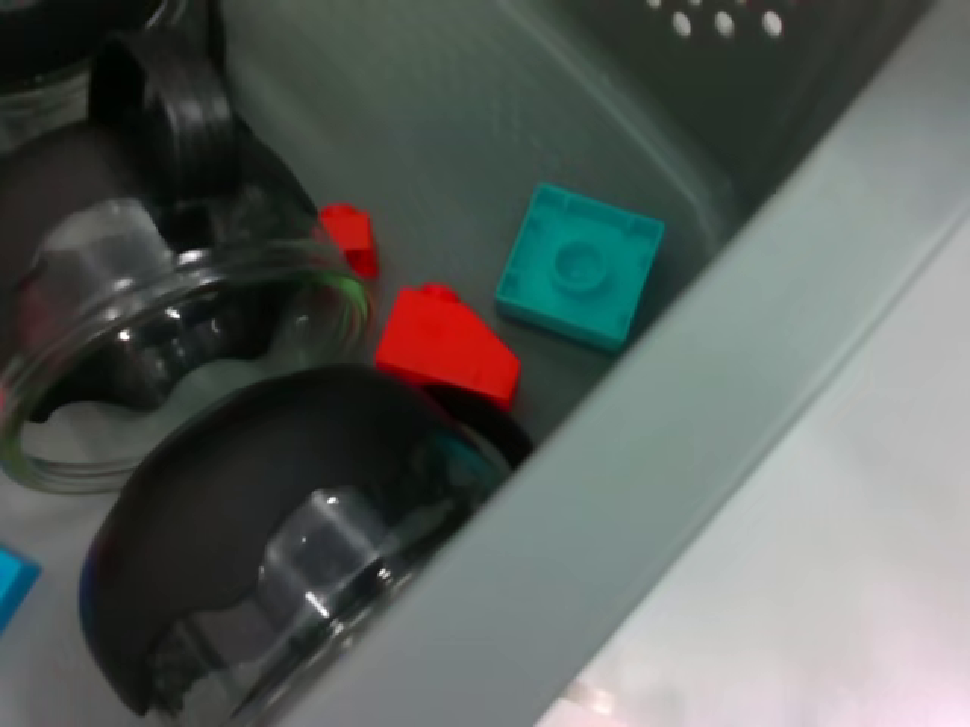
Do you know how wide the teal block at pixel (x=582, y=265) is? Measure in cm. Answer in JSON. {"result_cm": 3.2}
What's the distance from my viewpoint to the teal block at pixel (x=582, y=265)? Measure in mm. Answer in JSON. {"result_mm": 221}
